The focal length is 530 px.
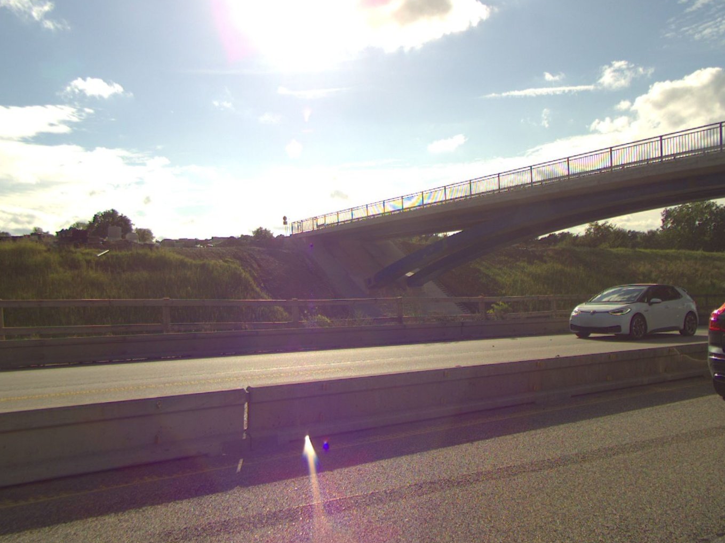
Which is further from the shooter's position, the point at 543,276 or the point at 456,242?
the point at 543,276

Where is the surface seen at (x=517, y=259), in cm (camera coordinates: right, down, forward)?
(2041, -151, 7217)

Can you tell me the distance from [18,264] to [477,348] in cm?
3989

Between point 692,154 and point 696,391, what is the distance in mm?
23774

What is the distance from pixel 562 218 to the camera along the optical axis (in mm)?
40276

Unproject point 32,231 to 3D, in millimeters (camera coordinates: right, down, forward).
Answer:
(-29866, -3518, 44999)

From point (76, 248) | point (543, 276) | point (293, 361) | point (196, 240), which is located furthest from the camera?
point (543, 276)

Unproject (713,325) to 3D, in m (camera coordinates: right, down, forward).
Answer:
(3.85, 0.58, 6.21)

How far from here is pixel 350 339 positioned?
537 inches

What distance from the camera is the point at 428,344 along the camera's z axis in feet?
40.6

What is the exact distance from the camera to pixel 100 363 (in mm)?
9313

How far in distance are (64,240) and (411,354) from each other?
43.6 meters

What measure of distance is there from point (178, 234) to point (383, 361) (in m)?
63.3

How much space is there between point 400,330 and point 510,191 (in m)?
22.1

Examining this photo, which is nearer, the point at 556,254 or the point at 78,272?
the point at 78,272

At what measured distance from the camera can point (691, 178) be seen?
28417 millimetres

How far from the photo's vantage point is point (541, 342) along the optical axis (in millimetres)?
12774

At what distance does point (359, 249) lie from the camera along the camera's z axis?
60.0 metres

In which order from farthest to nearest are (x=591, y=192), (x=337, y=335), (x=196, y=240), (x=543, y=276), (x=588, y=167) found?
(x=543, y=276) → (x=196, y=240) → (x=591, y=192) → (x=588, y=167) → (x=337, y=335)

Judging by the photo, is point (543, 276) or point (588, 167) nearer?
point (588, 167)

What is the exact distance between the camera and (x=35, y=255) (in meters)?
39.8

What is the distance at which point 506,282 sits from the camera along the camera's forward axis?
64318mm

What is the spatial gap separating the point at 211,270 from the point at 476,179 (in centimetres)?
2370
